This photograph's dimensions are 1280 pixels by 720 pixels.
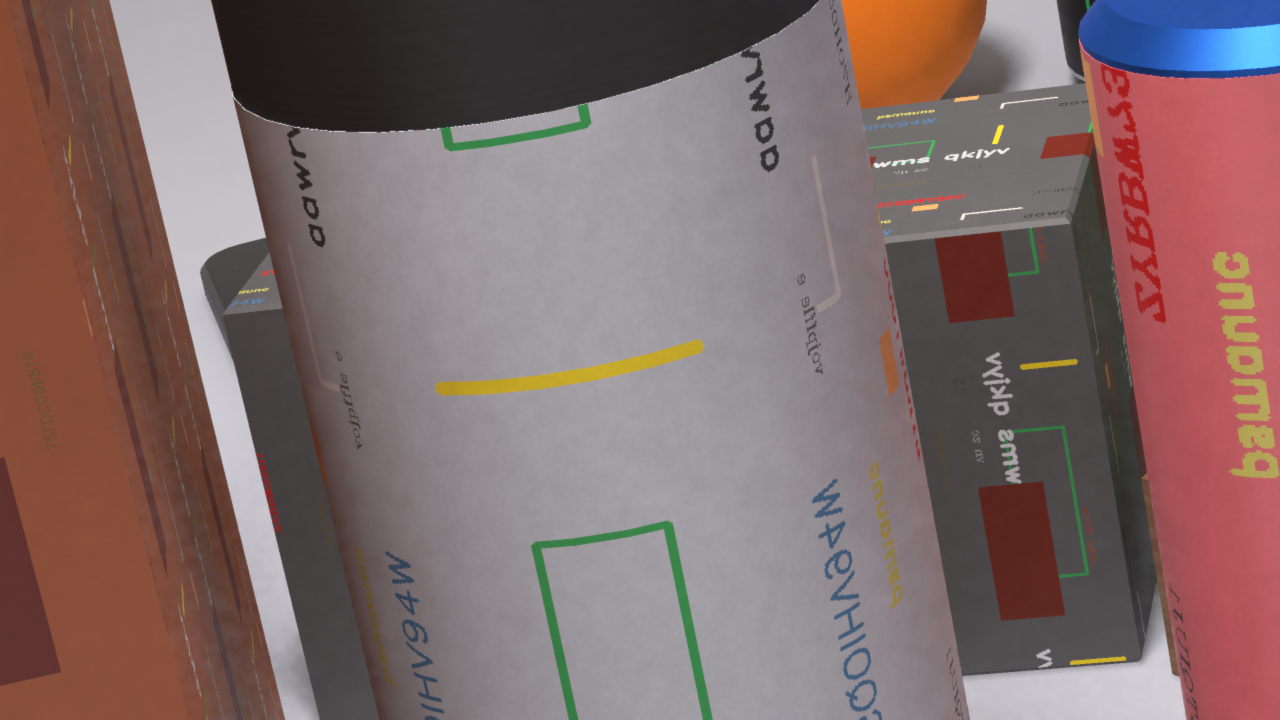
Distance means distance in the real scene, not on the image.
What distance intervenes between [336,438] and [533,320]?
3.8 cm

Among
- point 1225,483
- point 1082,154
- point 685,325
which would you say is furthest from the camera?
point 1082,154

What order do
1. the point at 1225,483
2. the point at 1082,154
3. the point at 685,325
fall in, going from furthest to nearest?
the point at 1082,154 > the point at 1225,483 > the point at 685,325

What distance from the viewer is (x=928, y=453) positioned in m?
0.65

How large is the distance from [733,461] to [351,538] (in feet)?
0.18

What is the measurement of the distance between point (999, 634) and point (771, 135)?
7.36 inches

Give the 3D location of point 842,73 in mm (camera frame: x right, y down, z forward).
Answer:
(25, -35, 508)

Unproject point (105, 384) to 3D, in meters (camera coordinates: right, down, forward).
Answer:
(-0.058, 0.003, 0.450)

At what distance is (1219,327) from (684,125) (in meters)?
0.08

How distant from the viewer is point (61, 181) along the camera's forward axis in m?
0.45

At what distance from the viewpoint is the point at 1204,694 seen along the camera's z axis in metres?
0.56

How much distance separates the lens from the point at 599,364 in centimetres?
49.2

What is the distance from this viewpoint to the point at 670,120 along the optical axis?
48.5cm

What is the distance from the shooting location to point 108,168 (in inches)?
21.09

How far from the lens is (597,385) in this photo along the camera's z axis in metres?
0.49

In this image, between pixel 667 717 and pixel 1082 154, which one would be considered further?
pixel 1082 154

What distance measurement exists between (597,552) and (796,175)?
0.167ft

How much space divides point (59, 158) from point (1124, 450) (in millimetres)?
253

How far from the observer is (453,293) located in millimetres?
491

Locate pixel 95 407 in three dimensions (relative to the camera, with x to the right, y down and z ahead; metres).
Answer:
(-0.059, 0.005, 0.449)

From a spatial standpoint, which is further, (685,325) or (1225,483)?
(1225,483)

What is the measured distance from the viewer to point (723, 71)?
0.49 metres
